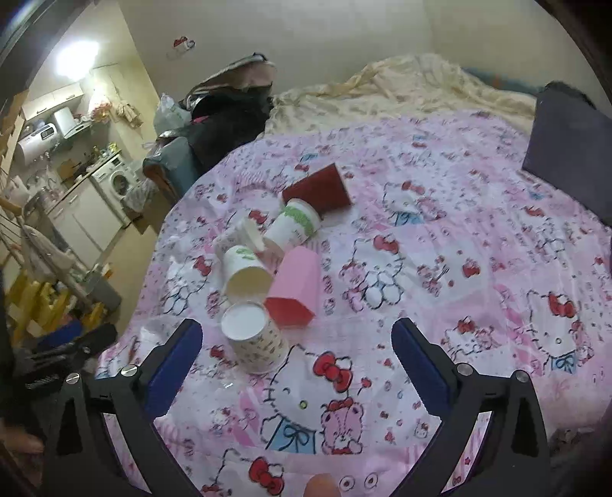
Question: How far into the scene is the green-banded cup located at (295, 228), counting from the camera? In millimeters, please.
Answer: 373 millimeters.

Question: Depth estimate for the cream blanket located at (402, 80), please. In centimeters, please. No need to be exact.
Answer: 101 centimeters.

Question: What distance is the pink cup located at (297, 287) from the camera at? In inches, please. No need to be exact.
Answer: 11 inches.

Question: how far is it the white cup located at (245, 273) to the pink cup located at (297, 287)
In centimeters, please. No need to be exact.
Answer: 8 centimeters.

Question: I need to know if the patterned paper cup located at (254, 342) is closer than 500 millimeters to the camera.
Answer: Yes.

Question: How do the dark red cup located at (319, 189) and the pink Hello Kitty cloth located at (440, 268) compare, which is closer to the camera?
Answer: The pink Hello Kitty cloth.

